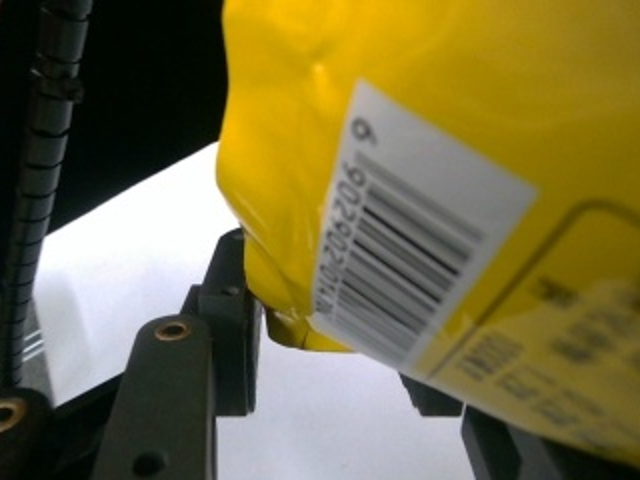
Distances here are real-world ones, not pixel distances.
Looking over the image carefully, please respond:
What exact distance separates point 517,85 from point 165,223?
1.008 feet

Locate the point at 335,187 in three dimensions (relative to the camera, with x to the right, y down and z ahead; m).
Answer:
(0.002, -0.007, 0.057)

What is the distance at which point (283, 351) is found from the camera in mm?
236

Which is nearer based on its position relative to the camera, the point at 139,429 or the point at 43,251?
the point at 139,429

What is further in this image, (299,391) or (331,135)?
(299,391)

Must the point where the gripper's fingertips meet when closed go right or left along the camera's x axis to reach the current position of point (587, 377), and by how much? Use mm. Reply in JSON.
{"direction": "right", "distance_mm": 30}

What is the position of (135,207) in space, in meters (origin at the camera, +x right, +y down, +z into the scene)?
(-0.150, -0.027, 0.341)

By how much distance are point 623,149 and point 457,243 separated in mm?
19

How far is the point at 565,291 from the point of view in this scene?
0.052 meters

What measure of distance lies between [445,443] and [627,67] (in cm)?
18.5

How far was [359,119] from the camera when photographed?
0.055 meters

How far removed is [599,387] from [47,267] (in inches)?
14.02

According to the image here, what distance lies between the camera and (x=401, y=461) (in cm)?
19.1

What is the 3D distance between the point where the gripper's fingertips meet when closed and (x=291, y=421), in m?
0.128

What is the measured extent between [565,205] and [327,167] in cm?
3.0

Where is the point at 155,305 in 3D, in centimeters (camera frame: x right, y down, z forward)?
(-10.6, 4.2, 27.1)

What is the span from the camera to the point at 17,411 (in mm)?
57

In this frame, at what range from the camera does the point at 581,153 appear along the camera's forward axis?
45mm

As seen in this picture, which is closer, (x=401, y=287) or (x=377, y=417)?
(x=401, y=287)

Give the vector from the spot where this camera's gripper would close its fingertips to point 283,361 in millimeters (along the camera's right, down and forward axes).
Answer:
(-20, 58, 120)

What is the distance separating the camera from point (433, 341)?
0.061 meters

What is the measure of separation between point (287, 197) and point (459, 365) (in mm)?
36

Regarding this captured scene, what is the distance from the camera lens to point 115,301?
28.1 cm

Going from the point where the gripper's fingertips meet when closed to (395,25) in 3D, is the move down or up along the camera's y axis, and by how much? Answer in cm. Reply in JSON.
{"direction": "up", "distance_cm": 3.0}

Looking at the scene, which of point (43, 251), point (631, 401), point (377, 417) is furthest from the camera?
point (43, 251)

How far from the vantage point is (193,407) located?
0.058 meters

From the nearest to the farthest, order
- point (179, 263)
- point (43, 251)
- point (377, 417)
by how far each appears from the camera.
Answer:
point (377, 417) < point (179, 263) < point (43, 251)
